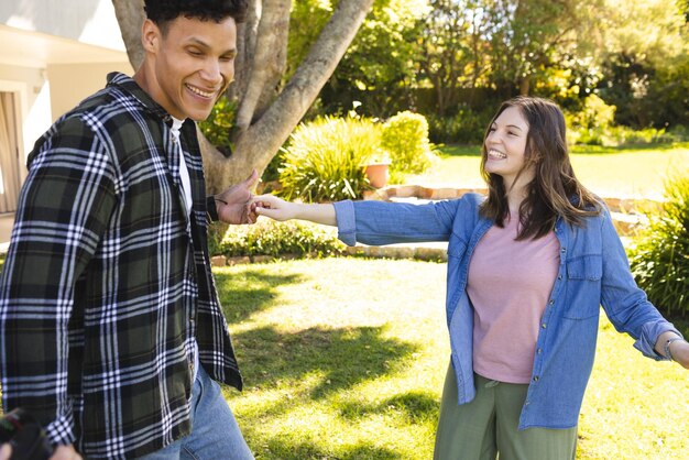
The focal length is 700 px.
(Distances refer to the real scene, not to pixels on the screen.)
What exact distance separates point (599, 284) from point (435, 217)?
2.22 feet

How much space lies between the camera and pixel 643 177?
13469 millimetres

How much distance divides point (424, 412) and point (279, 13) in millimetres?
4349

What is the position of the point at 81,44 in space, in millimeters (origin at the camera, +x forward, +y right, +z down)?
(10047, -3752, -2651)

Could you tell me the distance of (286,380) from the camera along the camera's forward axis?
194 inches

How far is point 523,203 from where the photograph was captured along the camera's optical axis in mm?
2729

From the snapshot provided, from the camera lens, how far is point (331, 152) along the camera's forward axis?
1123 cm

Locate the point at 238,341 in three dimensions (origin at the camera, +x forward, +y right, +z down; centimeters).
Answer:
(572, -86, 91)

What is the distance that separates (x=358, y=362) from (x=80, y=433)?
12.2ft

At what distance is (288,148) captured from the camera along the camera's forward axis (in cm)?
1194

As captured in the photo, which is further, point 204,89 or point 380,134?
point 380,134

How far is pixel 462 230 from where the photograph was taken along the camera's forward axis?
2787 millimetres

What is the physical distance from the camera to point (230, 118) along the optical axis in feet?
26.3

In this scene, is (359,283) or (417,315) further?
(359,283)

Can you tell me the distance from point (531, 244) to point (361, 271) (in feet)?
18.6

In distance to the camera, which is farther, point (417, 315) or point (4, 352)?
point (417, 315)

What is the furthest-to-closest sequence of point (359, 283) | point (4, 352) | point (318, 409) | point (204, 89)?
point (359, 283) → point (318, 409) → point (204, 89) → point (4, 352)

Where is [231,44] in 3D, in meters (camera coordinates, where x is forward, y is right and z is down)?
(1.96, -0.31, -0.52)

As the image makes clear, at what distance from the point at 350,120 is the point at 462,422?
1044cm

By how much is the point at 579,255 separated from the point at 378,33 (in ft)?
67.4

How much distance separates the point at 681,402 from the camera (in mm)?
4625

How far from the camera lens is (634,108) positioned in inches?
994

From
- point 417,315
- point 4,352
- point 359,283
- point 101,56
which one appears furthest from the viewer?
point 101,56
